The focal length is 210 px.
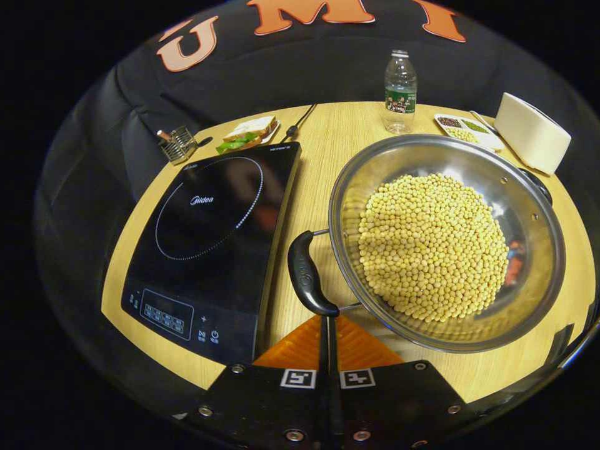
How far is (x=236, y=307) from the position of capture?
16.3 cm

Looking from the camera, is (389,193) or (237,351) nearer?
(237,351)

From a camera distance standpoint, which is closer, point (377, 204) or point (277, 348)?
point (277, 348)

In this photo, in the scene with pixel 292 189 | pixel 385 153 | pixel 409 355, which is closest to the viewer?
pixel 409 355

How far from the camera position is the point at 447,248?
0.175 m

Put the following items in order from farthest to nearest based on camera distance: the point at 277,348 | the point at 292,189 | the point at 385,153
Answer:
the point at 292,189
the point at 385,153
the point at 277,348

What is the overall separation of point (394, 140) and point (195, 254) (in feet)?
0.933

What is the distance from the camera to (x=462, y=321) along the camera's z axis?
0.121 m

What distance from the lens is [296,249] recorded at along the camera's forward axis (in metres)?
0.156

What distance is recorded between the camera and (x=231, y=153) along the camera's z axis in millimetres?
313

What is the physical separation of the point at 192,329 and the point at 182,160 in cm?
48.1

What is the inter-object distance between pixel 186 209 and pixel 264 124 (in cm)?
27.2

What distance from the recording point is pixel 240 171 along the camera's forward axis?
0.274 meters

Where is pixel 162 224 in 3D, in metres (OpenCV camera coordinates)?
(-0.214, -0.003, 0.255)

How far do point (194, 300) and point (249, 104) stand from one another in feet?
2.363

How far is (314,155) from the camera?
33.7 cm

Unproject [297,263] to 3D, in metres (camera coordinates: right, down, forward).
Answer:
(-0.002, 0.033, 0.148)

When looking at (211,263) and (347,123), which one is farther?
(347,123)

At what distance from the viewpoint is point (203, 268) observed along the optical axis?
195mm

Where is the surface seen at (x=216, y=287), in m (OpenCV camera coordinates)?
(-0.085, 0.069, 0.179)

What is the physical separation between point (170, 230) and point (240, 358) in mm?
209

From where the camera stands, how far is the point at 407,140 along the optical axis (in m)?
0.205

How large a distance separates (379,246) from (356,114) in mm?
401
